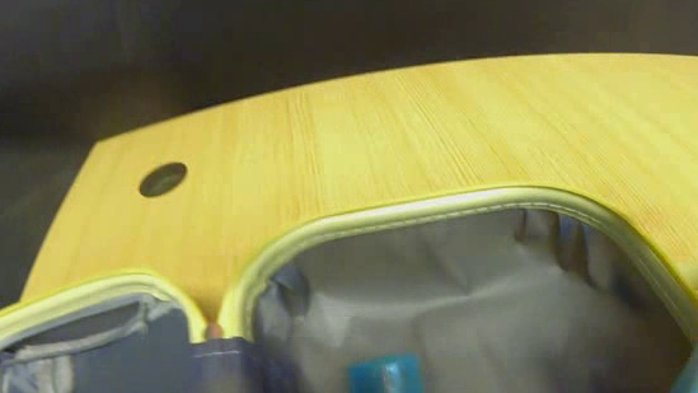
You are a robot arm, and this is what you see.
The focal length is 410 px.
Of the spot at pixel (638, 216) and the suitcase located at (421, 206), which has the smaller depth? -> The suitcase located at (421, 206).
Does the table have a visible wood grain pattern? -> Yes, the tabletop shows a wood grain pattern.
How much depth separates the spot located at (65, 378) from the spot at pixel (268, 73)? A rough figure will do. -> 10 inches.
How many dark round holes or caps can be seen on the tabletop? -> Just one
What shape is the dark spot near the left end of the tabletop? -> Round, like an oval
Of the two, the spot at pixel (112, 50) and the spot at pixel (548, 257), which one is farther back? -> The spot at pixel (112, 50).
